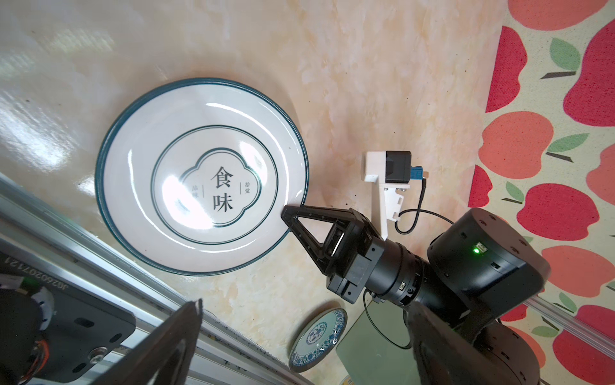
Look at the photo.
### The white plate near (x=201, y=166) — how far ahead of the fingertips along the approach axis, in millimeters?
125

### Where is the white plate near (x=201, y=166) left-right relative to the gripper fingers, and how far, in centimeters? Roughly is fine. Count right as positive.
-9

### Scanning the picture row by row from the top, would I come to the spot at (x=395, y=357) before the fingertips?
no

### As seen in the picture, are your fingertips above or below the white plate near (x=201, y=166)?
below

